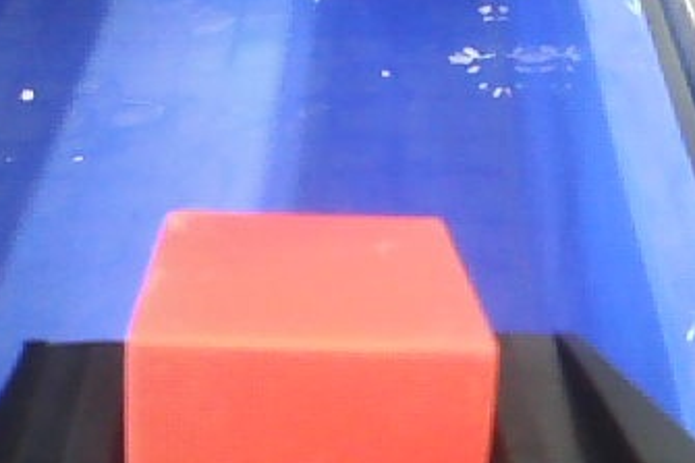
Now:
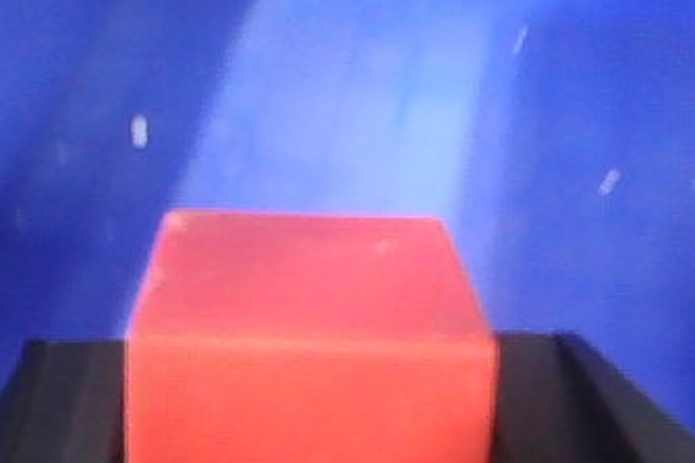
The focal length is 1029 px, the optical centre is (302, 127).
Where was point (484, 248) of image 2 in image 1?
[291, 124]
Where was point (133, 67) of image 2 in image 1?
[14, 49]
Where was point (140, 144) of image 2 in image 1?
[22, 96]
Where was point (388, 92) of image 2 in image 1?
[216, 39]
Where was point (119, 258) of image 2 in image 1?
[11, 168]
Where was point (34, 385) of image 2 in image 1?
on the gripper
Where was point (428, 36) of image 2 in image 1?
[244, 1]
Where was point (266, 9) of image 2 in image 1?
out of view
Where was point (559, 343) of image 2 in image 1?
on the gripper
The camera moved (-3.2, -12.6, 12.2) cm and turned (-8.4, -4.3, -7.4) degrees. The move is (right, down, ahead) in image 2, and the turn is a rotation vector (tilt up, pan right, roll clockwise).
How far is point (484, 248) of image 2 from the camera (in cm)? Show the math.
Match in image 1: (291, 124)
Lens distortion: small
With the camera's turn undone = (291, 124) rotated by (8.4, 4.3, 7.4) degrees = (379, -24)
Parallax in y = -24 - 248 = -272 px
Pixels from centre = -24 - 127 = -151 px
Depth = (focal length * move down - pixels from centre * move ahead) / parallax = (1029 * (-12.6) - (-151) * 12.2) / (-272) = (-12965.4 - (-1842.2)) / (-272) = -11123.2 / (-272) = 40.9 cm
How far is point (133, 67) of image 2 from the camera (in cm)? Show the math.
Match in image 1: (14, 49)
Lens distortion: small
With the camera's turn undone = (14, 49) rotated by (8.4, 4.3, 7.4) degrees = (112, -135)
Parallax in y = -135 - 67 = -202 px
Pixels from centre = -135 - 127 = -262 px
Depth = (focal length * move down - pixels from centre * move ahead) / parallax = (1029 * (-12.6) - (-262) * 12.2) / (-202) = (-12965.4 - (-3196.4)) / (-202) = -9769 / (-202) = 48.4 cm
